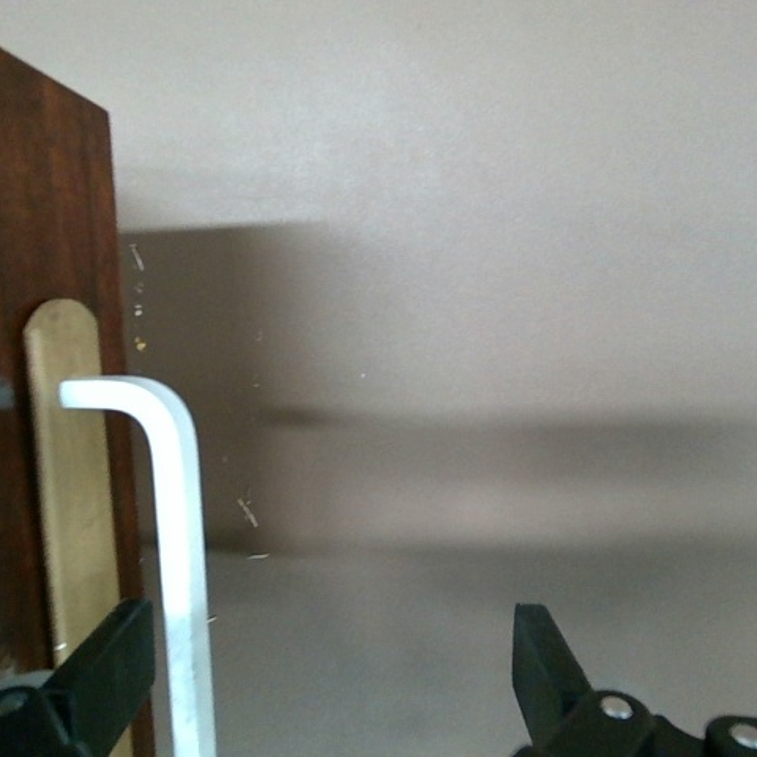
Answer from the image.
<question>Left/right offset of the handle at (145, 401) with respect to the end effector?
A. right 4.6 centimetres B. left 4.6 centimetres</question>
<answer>B</answer>
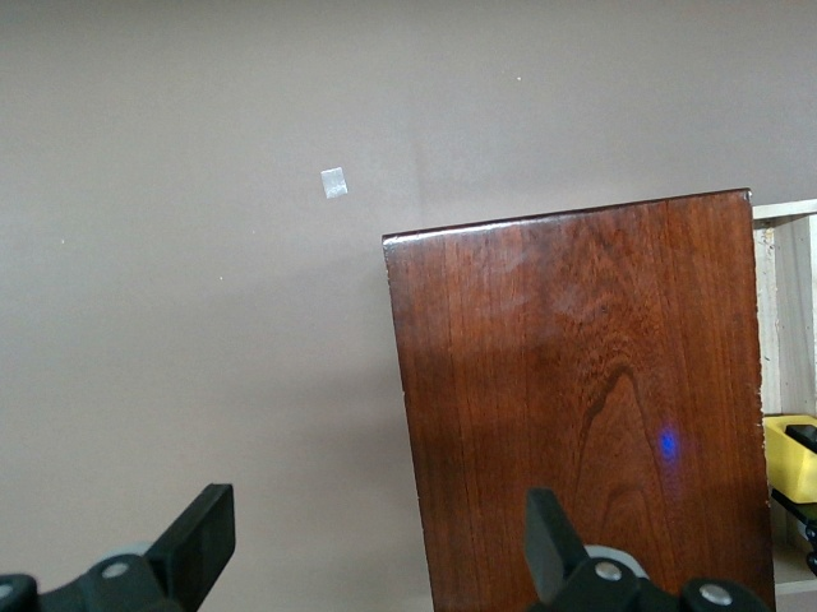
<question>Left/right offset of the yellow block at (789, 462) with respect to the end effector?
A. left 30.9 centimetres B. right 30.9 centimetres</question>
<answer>B</answer>
